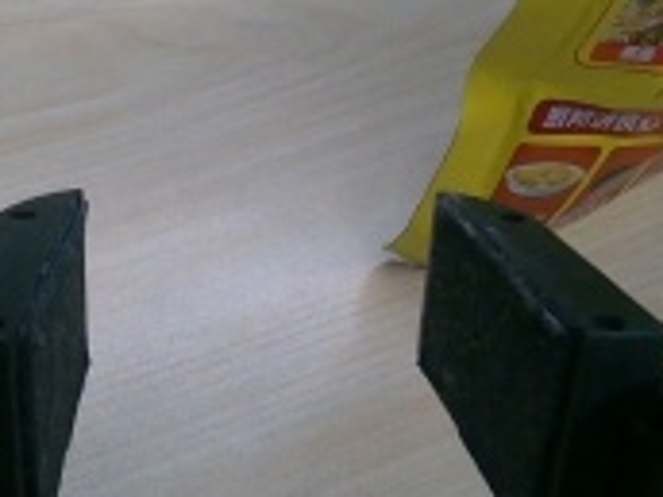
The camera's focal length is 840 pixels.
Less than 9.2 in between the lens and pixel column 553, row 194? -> yes
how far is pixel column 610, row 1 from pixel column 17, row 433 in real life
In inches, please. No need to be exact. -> Somewhere around 4 in.
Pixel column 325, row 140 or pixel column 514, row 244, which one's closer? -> pixel column 514, row 244
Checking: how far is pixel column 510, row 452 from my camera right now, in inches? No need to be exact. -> That's 4 in.
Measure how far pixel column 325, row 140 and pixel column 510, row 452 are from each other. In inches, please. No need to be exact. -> Estimated: 5 in.
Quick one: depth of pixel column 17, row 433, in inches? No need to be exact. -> Its depth is about 3 in.
